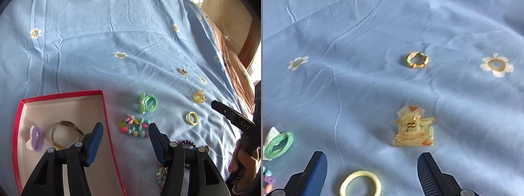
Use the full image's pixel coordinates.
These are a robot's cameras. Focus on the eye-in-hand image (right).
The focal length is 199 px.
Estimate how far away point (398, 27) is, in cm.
31.5
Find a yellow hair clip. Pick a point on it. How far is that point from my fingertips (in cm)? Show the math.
Where the fingertips would meet: pixel (371, 158), depth ≈ 12.9 cm
Yellow hair clip: pixel (413, 128), depth ≈ 16.7 cm
Forward = object depth - fingertip depth = 16.7 - 12.9 = 3.8 cm
Right of the fingertips ≈ 3.6 cm
Down from the fingertips ≈ -1.5 cm
Total distance = √(forward² + right² + down²) = √(3.8² + 3.6² + (-1.5)²) = 5.4 cm
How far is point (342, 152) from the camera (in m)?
0.20
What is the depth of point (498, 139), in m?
0.14
